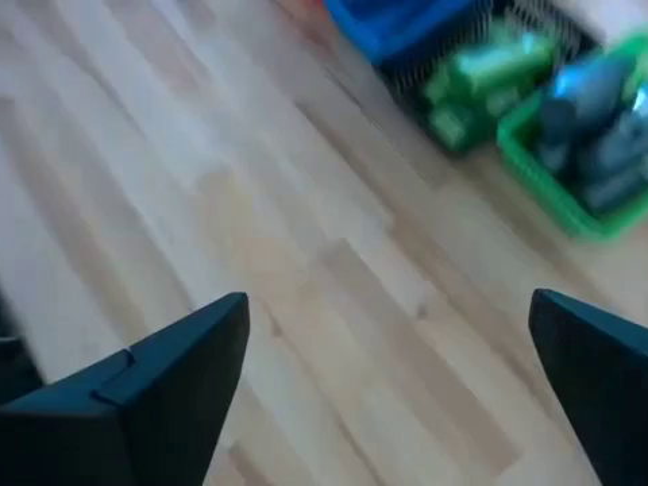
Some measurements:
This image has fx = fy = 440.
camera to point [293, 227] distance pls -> Approximately 38.9 cm.
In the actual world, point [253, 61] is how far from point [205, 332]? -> Approximately 41.3 cm.
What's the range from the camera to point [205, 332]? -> Approximately 8.4 cm.
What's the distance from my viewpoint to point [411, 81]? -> Approximately 39.1 cm.
